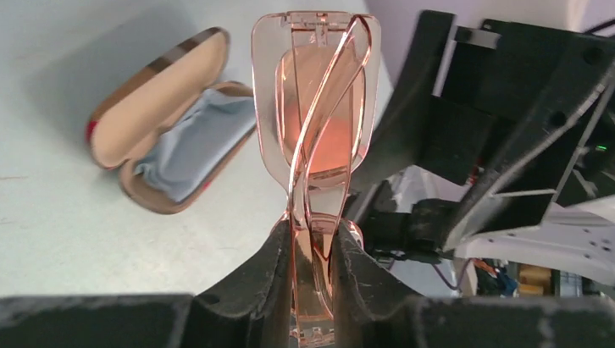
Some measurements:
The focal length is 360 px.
camera depth of the spot at pixel (174, 89) (centimetres) ... 31
camera depth of the spot at pixel (133, 100) (centimetres) ... 26
camera depth of the spot at pixel (63, 75) (centimetres) ... 26
camera depth of the spot at pixel (512, 207) (centimetres) ... 20
camera depth of the spot at pixel (603, 215) (centimetres) ... 33
camera depth of the spot at pixel (490, 150) (centimetres) ... 22
the spot at pixel (230, 73) distance to camera (centimetres) ... 39
the spot at pixel (63, 75) ↔ the spot at pixel (490, 150) distance (centimetres) ... 30
